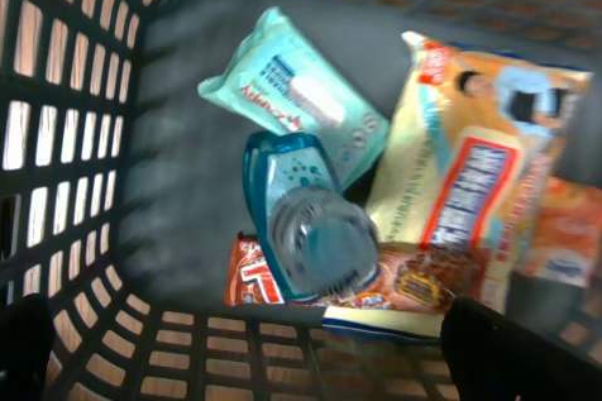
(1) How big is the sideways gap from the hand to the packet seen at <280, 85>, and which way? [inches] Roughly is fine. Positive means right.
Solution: 1
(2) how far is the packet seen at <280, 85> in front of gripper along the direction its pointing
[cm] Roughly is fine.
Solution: 19
